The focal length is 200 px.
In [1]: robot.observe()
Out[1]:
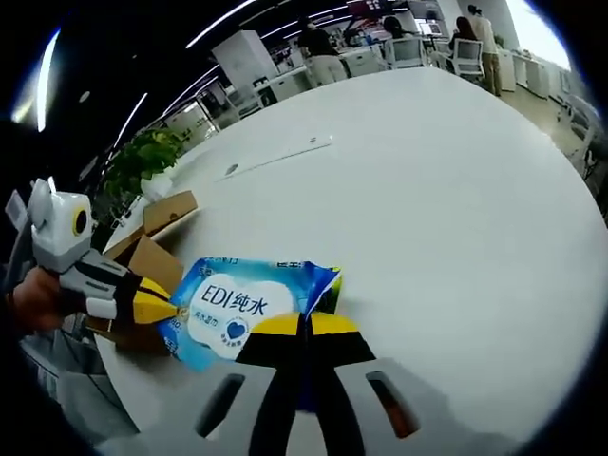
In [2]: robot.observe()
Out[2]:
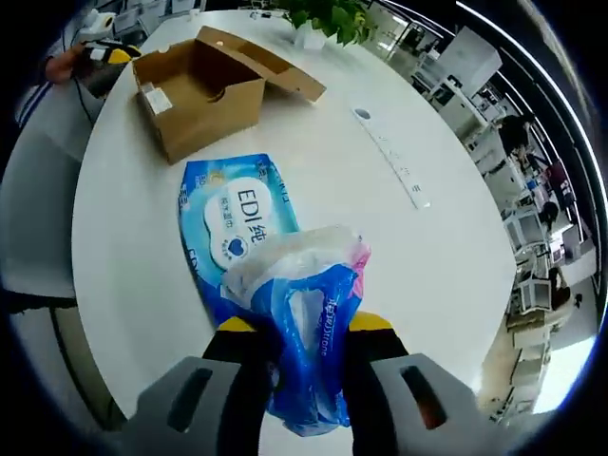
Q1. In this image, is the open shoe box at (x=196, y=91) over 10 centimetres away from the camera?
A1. Yes

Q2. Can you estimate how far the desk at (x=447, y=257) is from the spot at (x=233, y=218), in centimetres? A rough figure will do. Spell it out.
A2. Thirty-eight centimetres

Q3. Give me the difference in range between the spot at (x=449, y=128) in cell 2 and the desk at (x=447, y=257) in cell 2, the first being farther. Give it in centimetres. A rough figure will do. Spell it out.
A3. Thirty-two centimetres

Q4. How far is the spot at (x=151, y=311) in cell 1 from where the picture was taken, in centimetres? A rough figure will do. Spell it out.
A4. Thirteen centimetres

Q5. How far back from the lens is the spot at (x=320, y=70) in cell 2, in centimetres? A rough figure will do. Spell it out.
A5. Forty-six centimetres

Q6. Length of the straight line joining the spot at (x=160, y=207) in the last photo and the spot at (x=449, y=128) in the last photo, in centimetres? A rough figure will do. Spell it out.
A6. One hundred centimetres

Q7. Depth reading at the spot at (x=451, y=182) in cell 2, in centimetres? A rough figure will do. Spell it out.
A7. Forty-three centimetres

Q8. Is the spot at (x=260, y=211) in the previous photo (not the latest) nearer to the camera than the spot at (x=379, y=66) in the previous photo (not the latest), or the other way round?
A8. The spot at (x=260, y=211) in the previous photo (not the latest)

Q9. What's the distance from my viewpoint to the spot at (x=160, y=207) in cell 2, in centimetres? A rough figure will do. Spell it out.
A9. Twenty centimetres

